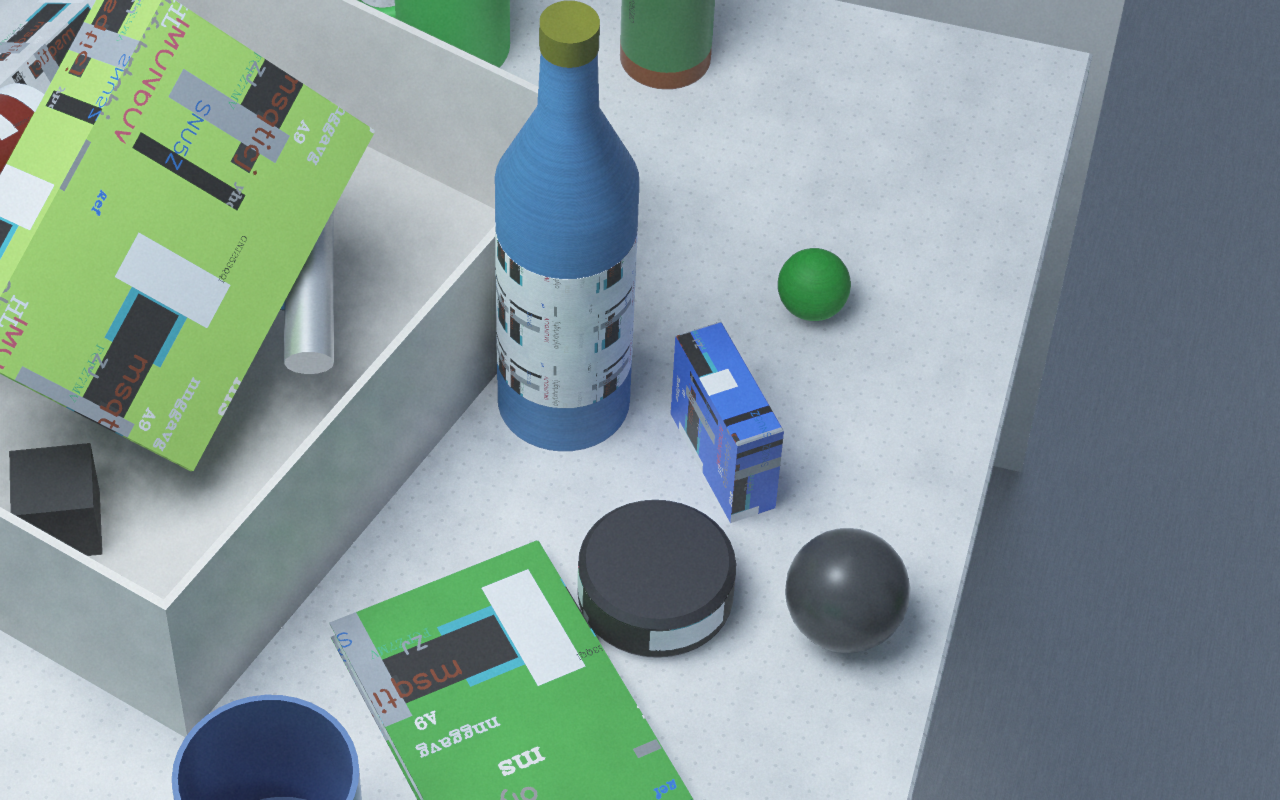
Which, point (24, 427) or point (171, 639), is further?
point (24, 427)

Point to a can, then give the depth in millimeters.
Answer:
[656, 578], 1579 millimeters

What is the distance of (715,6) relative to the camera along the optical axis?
1898mm

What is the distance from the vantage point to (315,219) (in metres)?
1.611

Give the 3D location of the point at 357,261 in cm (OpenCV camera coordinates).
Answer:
(-16.7, -8.2, 175.2)

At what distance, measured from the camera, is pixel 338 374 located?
169.9 centimetres

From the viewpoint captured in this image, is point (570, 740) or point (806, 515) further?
point (806, 515)

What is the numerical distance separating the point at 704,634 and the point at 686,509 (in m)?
0.071

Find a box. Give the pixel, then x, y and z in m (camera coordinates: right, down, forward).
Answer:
(726, 422), at (0.047, 0.012, 1.598)

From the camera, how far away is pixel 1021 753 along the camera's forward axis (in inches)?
93.80

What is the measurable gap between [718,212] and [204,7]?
0.337 m

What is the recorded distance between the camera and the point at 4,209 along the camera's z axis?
1.536 m

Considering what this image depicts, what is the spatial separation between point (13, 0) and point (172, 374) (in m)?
0.335

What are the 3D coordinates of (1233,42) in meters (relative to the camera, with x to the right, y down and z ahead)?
(0.579, -0.349, 2.891)

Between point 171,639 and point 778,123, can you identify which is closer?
point 171,639

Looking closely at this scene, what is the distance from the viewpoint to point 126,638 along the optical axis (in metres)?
1.504

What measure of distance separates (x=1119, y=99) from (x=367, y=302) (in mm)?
1288

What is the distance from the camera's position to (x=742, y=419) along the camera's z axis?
159.9cm

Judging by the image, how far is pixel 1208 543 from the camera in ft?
8.257
